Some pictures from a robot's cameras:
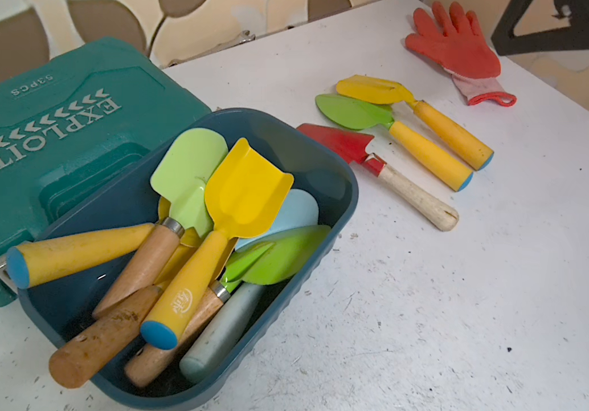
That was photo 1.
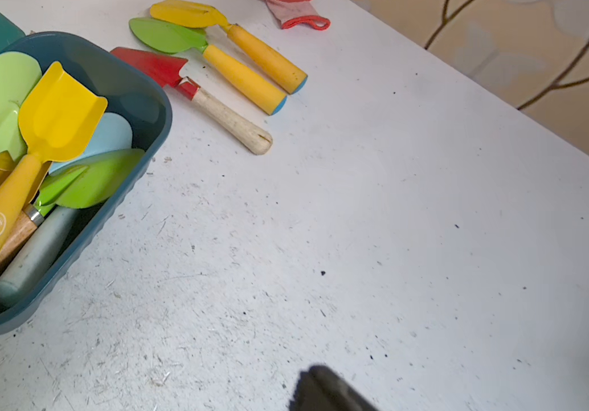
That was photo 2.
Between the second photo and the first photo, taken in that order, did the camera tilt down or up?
Up.
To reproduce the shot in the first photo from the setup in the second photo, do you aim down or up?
Up.
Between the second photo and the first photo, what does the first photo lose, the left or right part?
Right.
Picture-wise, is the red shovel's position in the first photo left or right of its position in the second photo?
Right.
